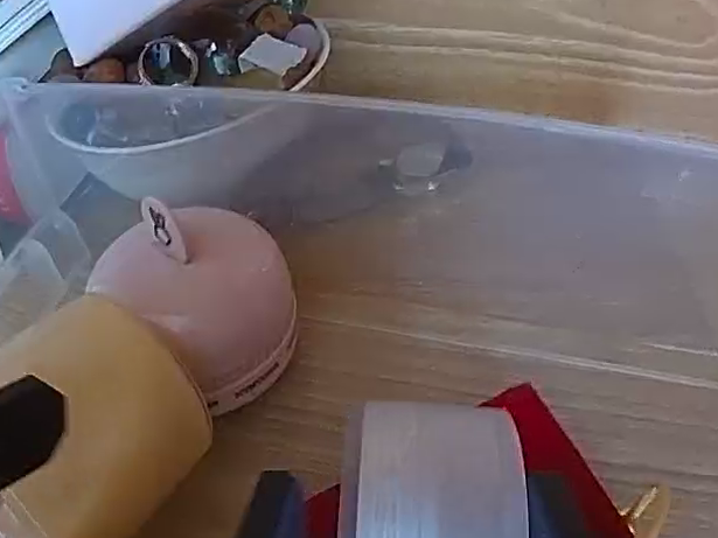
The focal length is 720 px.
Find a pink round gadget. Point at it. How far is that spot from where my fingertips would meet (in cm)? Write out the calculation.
Where the fingertips would meet: pixel (412, 517), depth ≈ 12.9 cm
Pink round gadget: pixel (200, 271), depth ≈ 18.6 cm
Forward = object depth - fingertip depth = 18.6 - 12.9 = 5.7 cm
Right of the fingertips ≈ -5.6 cm
Down from the fingertips ≈ -4.9 cm
Distance = √(forward² + right² + down²) = √(5.7² + (-5.6)² + (-4.9)²) = 9.4 cm
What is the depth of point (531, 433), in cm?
17.7
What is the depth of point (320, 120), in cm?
18.8
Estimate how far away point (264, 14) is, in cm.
24.5
